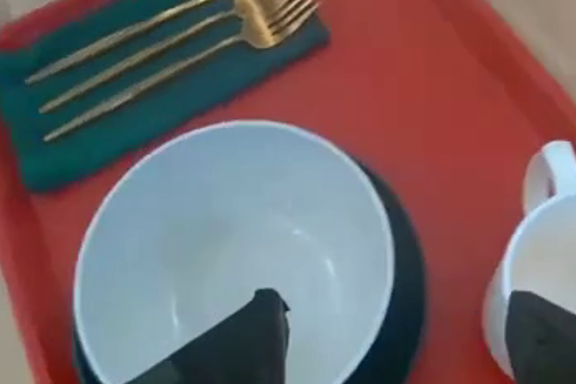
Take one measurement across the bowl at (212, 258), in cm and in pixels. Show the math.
True size ≈ 14.9 cm
Opposite edges: (85, 235), (389, 294)
Size in pixels = √((389 − 85)² + (294 − 235)²) = 310 px
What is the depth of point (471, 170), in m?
0.343
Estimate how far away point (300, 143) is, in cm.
27.1
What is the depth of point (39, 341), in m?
0.304
